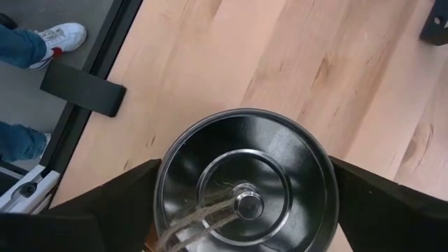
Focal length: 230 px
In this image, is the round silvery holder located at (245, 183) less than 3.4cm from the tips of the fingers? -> Yes.
